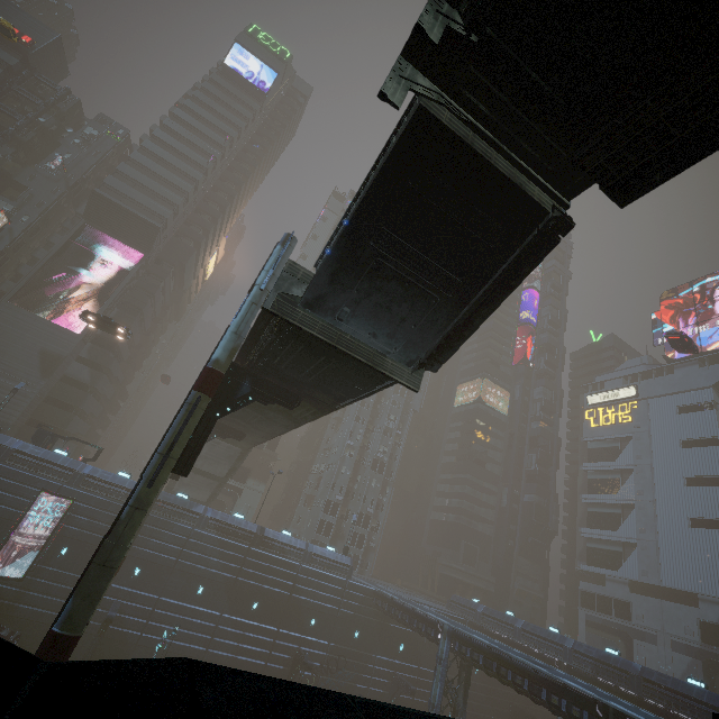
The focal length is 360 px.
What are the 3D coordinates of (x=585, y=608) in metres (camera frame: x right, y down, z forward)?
(36.74, 40.38, 58.34)

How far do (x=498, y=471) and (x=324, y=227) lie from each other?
64.5 meters

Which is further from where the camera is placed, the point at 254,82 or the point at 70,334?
the point at 254,82

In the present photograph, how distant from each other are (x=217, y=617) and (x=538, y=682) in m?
27.8

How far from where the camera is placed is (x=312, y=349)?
40.9 feet

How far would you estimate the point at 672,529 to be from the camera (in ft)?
175

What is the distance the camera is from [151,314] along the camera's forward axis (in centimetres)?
5897

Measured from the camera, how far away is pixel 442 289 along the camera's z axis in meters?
10.3

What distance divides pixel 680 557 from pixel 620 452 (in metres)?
18.4

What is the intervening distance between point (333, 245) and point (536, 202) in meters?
5.31

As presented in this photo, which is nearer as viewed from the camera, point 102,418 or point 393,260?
point 393,260

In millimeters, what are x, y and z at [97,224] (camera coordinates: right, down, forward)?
(-36690, -18934, 50281)

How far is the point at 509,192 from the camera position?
29.2ft

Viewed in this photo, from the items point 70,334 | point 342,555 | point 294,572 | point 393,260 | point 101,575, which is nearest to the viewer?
point 393,260

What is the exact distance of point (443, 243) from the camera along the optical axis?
960cm

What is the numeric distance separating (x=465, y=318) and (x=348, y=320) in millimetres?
3481

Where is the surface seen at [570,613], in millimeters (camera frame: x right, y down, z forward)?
(42627, 51493, 72750)

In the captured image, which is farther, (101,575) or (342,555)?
(342,555)

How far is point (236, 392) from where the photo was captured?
50.6 feet

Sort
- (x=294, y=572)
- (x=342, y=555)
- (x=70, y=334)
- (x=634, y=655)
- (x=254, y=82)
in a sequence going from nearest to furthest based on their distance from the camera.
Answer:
(x=294, y=572)
(x=342, y=555)
(x=70, y=334)
(x=634, y=655)
(x=254, y=82)

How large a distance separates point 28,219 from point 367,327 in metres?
60.7

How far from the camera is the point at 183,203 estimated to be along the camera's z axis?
56.2 meters

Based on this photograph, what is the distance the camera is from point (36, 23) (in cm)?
5353
